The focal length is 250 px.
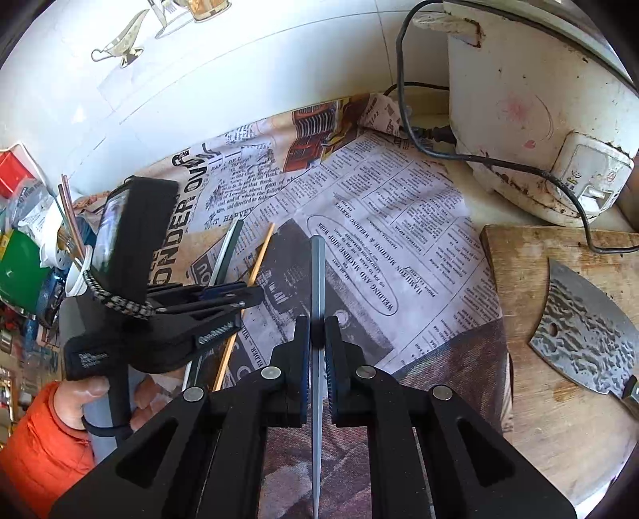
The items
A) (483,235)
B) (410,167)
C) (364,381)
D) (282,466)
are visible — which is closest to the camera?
(364,381)

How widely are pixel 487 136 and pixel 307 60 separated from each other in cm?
24.4

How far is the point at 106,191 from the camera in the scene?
41.4 centimetres

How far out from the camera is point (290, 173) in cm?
30.8

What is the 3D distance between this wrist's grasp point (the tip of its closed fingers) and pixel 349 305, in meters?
0.083

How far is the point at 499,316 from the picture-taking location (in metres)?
0.146

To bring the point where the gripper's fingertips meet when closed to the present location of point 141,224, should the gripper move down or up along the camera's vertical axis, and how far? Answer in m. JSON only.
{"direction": "up", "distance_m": 0.056}

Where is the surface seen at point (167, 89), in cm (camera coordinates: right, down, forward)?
(-22.2, -26.8, 25.8)

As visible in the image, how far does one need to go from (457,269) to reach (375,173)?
145 mm

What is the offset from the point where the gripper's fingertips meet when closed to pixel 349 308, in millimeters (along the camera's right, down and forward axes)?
(30, 1, 76)

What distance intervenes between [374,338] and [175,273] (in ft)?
0.845

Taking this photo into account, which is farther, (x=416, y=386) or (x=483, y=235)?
(x=483, y=235)

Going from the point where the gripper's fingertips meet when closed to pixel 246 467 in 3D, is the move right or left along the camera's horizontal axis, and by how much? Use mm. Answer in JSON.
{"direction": "left", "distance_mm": 16}

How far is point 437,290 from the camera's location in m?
0.188

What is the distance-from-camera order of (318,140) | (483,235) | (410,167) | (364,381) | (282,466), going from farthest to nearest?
(318,140) → (410,167) → (483,235) → (282,466) → (364,381)

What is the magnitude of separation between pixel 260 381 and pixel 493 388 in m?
0.167

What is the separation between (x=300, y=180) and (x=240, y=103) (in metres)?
0.167

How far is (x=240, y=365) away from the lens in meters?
0.209

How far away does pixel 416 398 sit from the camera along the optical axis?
67 millimetres

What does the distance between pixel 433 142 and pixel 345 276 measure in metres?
0.218

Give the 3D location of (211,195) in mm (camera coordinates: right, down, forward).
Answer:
(-152, -103, 341)

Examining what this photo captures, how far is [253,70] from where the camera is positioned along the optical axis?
256 mm

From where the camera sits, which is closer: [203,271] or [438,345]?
[438,345]

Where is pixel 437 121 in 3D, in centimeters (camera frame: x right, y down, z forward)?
(16.4, -18.7, 25.2)

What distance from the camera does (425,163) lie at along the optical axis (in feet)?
0.831

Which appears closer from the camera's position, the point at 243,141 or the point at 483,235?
the point at 483,235

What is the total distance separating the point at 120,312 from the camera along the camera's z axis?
91 millimetres
